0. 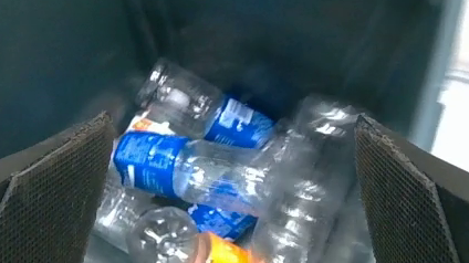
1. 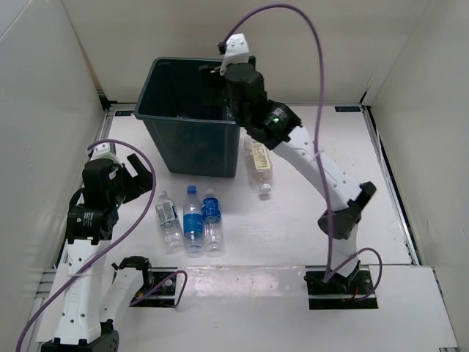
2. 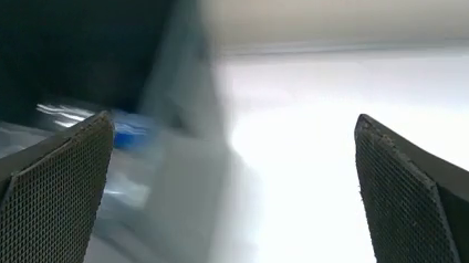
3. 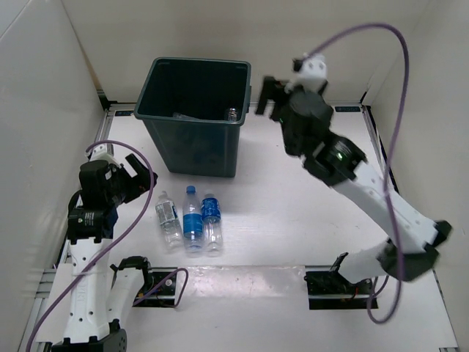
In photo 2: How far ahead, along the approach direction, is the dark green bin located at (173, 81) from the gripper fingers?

Close to 119 millimeters.

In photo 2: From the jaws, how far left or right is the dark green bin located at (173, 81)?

51 millimeters left to line up with the dark green bin located at (173, 81).

